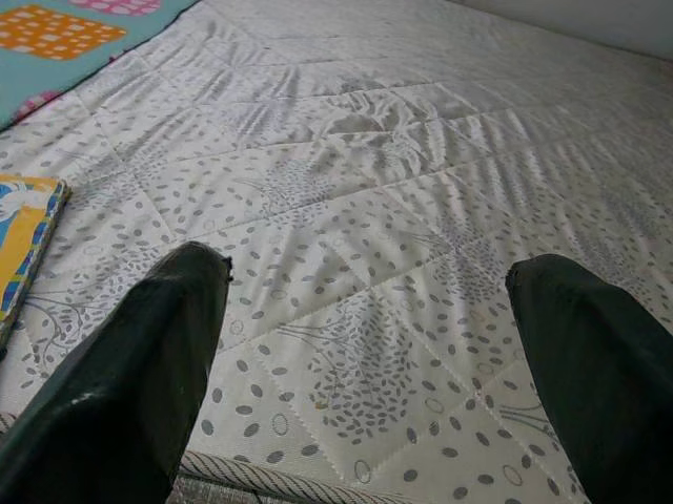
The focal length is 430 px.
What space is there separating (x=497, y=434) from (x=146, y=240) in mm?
263

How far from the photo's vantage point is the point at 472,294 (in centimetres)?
33.6

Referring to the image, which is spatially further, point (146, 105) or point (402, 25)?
point (402, 25)

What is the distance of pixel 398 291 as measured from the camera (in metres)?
0.321

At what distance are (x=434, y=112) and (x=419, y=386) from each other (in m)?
0.429

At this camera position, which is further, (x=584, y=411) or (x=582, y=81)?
(x=582, y=81)

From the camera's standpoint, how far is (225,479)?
209 mm

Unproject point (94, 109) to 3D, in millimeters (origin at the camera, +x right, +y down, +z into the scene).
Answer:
(-234, -137, 419)

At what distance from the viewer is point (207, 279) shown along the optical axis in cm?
8.5

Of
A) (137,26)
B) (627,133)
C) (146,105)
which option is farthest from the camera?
(627,133)

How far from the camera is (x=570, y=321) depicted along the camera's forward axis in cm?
7.5

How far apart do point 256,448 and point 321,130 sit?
1.153ft

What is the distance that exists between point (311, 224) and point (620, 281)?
0.286m

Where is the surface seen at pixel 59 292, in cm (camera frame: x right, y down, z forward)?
(-16.8, 2.6, 26.4)

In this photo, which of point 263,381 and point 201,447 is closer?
point 201,447

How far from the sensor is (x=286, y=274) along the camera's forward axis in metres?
0.311

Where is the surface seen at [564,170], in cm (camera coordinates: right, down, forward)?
(28.9, -10.0, 54.2)

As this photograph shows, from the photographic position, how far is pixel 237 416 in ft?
0.753

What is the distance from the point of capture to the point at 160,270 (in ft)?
0.268

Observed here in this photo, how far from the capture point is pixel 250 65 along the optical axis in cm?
57.6

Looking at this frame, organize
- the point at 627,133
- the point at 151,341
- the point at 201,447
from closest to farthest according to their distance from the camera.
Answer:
1. the point at 151,341
2. the point at 201,447
3. the point at 627,133

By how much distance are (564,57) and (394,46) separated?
0.516 metres

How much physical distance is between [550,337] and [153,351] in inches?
2.79
